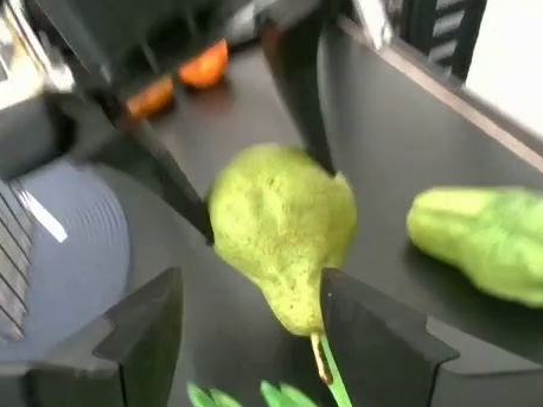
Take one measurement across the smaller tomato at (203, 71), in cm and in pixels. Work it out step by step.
Physical size ≈ 6.4 cm
Edge pixels: (185, 83), (228, 55)
Size in pixels = √((228 - 185)² + (83 - 55)²) = 51 px
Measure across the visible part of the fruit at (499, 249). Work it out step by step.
Physical size ≈ 6.4 cm
Edge pixels: (499, 297), (501, 189)
Size in pixels = √((501 - 499)² + (297 - 189)²) = 108 px
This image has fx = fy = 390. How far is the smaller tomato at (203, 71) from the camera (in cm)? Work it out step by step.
Depth = focal length · physical size / size in pixels = 390 · 6.4 / 51 = 48.9 cm
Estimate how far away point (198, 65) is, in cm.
46.5
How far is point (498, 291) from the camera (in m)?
0.207
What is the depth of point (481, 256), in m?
0.209
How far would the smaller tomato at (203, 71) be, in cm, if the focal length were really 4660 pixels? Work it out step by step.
Depth = focal length · physical size / size in pixels = 4660 · 6.4 / 51 = 584.8 cm
